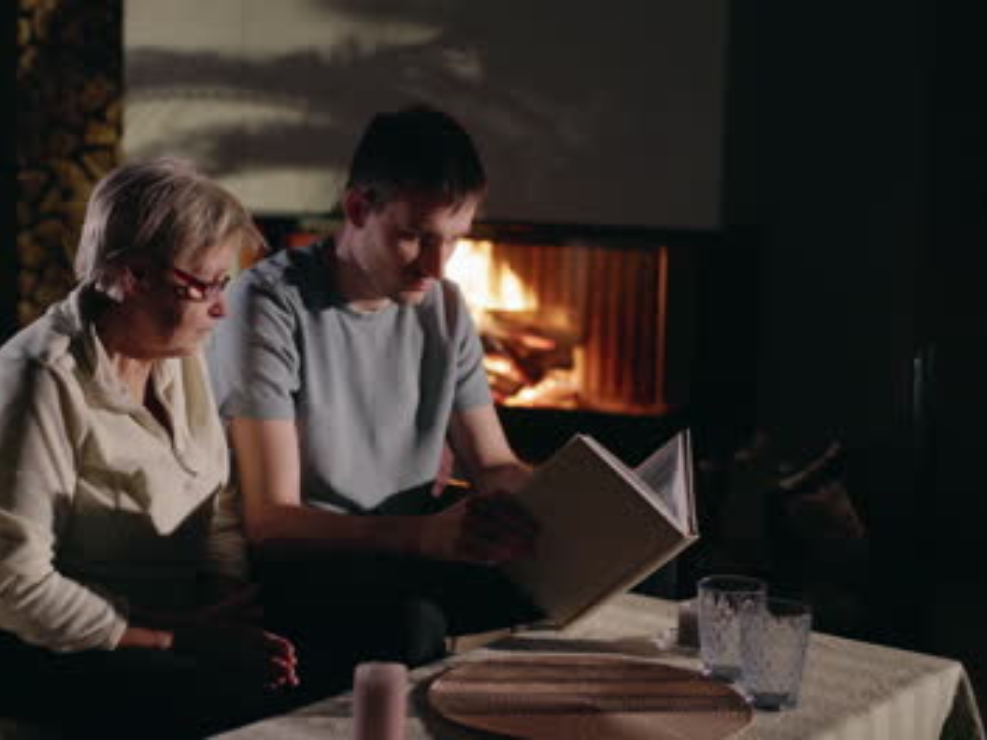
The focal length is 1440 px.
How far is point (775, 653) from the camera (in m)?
1.452
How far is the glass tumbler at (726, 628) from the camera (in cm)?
154.0
